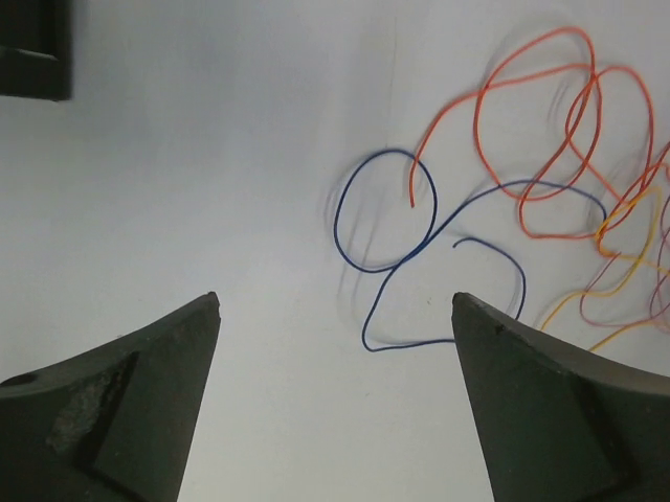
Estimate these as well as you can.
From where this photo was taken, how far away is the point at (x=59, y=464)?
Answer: 6.6 cm
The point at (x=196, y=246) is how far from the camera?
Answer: 21.9 cm
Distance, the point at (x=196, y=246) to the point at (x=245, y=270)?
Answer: 3.0 cm
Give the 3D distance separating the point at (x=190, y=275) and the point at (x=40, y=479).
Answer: 16.5 cm
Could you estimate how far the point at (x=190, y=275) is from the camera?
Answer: 22.4 cm
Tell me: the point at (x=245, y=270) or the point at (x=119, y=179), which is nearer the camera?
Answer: the point at (x=119, y=179)
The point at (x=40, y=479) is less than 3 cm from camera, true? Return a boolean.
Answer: false
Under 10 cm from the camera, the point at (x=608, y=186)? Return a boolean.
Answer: false
